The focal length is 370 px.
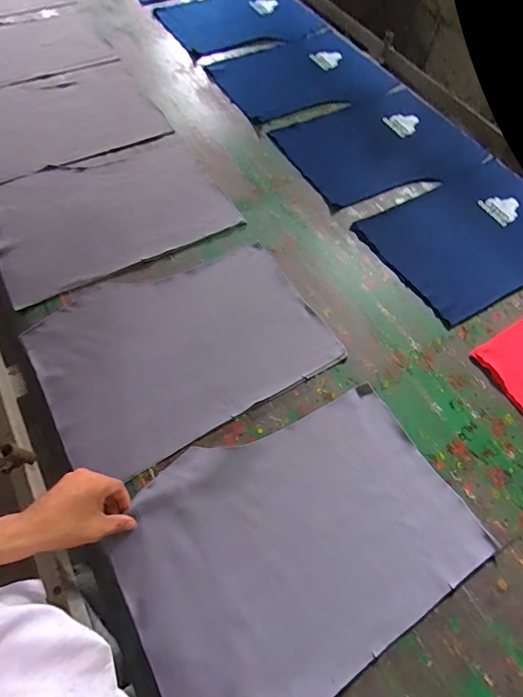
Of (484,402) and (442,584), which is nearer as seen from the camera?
(442,584)

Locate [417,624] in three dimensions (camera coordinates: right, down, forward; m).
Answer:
(0.210, 0.371, 0.495)

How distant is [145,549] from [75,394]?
26.6 centimetres

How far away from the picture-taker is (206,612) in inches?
19.50

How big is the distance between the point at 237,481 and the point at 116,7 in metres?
1.526

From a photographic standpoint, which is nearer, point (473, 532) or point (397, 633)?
point (397, 633)

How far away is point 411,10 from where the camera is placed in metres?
1.419

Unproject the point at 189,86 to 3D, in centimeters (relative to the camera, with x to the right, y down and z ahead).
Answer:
(-20.1, -73.3, 102.9)

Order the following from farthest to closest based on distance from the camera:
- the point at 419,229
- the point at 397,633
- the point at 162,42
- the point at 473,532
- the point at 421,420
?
the point at 162,42, the point at 419,229, the point at 421,420, the point at 473,532, the point at 397,633

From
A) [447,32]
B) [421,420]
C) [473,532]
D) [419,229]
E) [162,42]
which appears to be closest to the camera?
[473,532]

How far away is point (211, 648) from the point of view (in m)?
0.473

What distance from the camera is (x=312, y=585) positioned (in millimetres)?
505

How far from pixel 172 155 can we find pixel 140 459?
714mm

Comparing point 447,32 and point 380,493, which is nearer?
point 380,493

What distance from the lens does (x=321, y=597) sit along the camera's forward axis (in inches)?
19.54

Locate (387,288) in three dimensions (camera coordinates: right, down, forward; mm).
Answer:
(252, -119, 739)

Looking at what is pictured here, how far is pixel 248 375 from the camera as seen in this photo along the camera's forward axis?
2.130ft

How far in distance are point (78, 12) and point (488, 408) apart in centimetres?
158.7

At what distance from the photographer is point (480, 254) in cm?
79.5

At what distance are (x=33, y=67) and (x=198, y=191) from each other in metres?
0.658

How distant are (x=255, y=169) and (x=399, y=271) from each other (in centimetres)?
42.6

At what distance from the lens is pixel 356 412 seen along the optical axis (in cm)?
61.6

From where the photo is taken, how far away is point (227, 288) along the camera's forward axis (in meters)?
0.727
